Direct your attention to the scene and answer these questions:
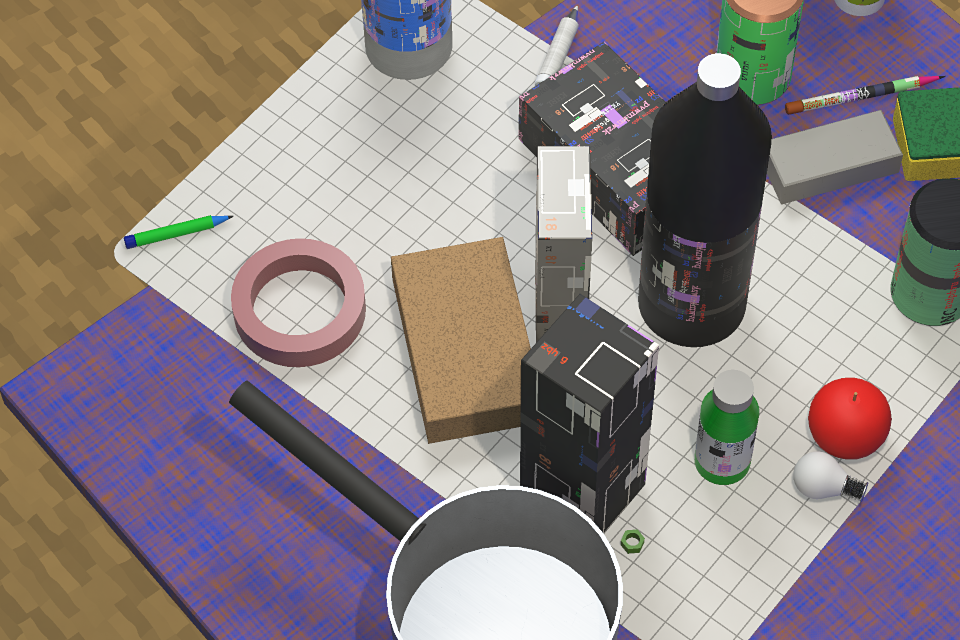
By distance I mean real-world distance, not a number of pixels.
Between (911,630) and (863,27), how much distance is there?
22.42 inches

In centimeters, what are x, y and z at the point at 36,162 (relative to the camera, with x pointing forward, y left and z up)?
(302.2, 53.5, 19.0)

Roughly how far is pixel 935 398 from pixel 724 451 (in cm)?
19.9

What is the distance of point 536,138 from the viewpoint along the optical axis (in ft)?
6.84

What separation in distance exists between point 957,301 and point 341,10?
132.8 cm

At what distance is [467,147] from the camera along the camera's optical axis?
2115mm

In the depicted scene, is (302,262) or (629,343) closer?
(629,343)

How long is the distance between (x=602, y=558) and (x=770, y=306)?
304 millimetres

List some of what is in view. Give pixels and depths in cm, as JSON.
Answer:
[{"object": "box", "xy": [562, 231], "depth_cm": 185.8}, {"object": "bulb", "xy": [825, 478], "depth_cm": 191.2}]

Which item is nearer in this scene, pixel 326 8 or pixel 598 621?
pixel 598 621

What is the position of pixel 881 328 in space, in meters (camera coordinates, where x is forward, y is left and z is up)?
(2.019, -0.324, -0.007)

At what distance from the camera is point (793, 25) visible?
6.738 feet

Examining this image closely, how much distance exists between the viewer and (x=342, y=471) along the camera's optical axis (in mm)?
1837

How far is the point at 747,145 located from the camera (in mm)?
1806

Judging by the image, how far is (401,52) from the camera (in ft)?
6.95

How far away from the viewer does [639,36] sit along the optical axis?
2.17 metres

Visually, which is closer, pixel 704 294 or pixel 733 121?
pixel 733 121

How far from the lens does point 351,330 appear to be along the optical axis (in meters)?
2.00
